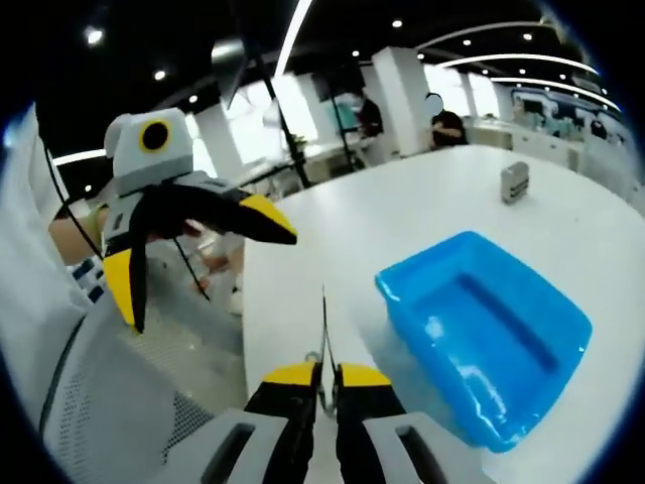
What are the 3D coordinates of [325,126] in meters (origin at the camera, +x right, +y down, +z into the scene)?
(-0.014, -2.593, 3.664)

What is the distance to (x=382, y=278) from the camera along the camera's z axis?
17.5 centimetres

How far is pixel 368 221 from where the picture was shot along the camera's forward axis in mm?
384

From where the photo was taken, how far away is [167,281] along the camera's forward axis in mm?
198

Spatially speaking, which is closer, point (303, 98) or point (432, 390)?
point (432, 390)

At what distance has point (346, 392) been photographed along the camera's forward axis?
0.073 m

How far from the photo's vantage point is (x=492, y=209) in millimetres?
299

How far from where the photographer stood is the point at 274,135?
2.316ft

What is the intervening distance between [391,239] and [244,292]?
0.784 feet

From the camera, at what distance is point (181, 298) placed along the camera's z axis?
0.204 m

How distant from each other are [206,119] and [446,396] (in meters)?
4.669

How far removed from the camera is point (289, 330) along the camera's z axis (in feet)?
0.738

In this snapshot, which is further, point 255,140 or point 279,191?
point 255,140

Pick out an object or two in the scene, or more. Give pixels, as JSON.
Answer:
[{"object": "tweezers", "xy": [326, 328]}]

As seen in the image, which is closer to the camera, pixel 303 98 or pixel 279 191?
pixel 279 191

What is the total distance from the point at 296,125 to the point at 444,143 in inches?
115.09

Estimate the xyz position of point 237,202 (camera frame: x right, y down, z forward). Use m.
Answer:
(-0.062, -0.039, 0.137)

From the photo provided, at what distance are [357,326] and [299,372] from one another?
0.126 meters
